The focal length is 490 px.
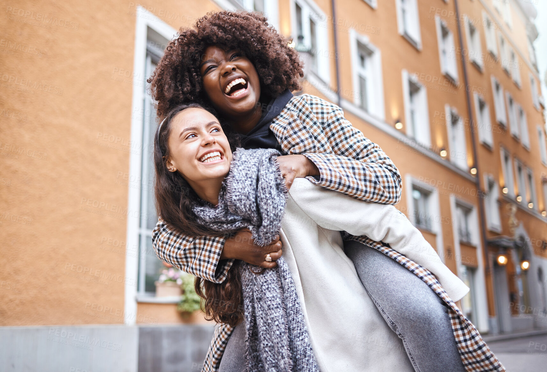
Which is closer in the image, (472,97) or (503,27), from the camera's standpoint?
(472,97)

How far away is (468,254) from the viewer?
15742 mm

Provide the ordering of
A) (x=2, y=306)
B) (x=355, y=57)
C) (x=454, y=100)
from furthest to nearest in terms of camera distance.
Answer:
1. (x=454, y=100)
2. (x=355, y=57)
3. (x=2, y=306)

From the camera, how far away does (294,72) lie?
265 cm

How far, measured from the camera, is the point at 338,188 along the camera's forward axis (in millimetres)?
1906

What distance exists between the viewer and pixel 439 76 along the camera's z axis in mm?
16422

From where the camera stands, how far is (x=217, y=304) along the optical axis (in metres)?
2.04

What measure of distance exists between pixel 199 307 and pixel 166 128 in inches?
168

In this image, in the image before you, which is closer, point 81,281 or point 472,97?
point 81,281

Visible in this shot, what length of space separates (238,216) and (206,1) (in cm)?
626

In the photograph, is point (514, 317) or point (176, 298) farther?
point (514, 317)

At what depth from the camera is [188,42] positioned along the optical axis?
7.95 feet

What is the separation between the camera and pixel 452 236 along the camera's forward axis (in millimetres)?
14945

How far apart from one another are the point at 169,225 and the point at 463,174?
54.3 feet

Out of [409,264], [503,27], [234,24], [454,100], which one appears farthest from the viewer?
[503,27]

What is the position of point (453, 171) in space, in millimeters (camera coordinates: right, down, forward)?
(6056, -494, 16375)

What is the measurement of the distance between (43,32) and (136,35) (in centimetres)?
131

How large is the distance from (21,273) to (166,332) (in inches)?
73.6

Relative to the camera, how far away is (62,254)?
15.5ft

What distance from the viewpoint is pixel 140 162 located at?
5992 millimetres

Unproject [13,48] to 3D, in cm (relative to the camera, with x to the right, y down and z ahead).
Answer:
(-245, -129, 458)

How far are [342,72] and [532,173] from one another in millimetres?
15344

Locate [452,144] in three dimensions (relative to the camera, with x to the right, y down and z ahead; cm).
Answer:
(614, -144, 1672)
